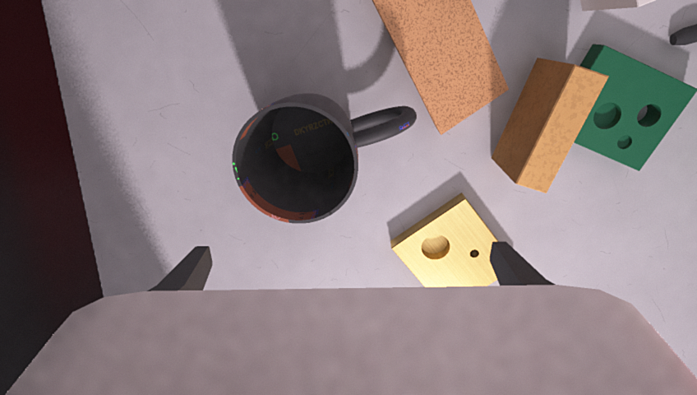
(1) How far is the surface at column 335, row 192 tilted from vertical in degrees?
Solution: 3
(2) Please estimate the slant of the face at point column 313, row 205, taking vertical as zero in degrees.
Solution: 3
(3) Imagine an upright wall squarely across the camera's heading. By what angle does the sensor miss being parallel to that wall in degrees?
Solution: 68
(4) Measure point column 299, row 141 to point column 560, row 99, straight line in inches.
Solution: 7
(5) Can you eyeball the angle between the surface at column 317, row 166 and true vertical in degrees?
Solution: 90
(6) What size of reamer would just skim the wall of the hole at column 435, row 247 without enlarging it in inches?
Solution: 1
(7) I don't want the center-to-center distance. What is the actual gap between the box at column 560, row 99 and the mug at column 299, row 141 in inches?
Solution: 3
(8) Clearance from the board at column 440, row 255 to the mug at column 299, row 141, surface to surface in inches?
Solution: 3
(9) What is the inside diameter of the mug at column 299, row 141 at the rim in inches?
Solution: 3
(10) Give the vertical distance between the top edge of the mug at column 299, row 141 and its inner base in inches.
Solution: 3
